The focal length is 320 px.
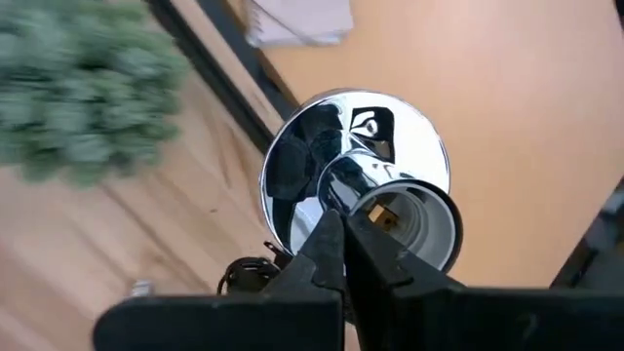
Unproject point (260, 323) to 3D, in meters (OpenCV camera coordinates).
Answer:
(-0.006, 0.016, 0.034)

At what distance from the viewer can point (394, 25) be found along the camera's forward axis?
1.418 feet

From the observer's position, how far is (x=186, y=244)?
0.34 meters

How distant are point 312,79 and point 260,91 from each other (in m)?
0.07

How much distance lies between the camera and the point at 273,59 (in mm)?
366

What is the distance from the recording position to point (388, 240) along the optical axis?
7.9cm

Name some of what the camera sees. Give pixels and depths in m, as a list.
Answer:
- shiny metal socket [356,175]: 0.133 m

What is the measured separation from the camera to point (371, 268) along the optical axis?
6.8 centimetres

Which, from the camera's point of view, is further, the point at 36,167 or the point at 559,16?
the point at 559,16

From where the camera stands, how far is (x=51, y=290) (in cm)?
29.5

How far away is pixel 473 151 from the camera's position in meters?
0.52

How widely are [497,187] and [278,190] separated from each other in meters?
0.54

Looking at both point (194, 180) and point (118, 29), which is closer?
point (118, 29)

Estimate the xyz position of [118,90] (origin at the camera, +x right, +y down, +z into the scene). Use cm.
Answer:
(-11.9, -5.1, 19.2)

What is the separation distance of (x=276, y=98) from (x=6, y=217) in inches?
11.11

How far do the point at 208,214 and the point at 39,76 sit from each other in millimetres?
207

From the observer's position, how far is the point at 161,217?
1.081 ft

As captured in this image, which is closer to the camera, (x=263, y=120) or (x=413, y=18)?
(x=263, y=120)
